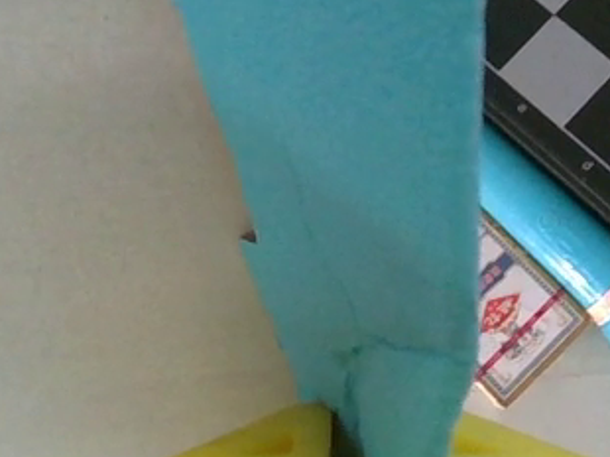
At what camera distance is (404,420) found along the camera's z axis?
6.8 centimetres

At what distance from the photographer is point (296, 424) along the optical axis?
0.086m

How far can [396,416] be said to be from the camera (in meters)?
0.069

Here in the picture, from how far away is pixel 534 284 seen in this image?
361 millimetres

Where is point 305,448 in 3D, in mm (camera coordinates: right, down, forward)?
(0, 22, 80)

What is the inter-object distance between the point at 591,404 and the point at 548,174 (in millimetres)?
111

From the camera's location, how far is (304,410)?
8.9 centimetres

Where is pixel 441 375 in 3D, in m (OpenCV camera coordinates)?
(0.011, 0.012, 0.064)

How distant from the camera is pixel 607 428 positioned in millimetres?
364

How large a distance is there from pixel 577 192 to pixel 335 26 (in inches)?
12.28

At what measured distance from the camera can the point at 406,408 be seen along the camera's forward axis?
68 mm

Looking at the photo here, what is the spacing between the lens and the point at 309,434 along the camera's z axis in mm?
83

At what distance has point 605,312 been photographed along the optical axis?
1.119 feet

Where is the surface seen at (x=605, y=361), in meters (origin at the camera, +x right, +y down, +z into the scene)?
(0.144, 0.063, 0.367)
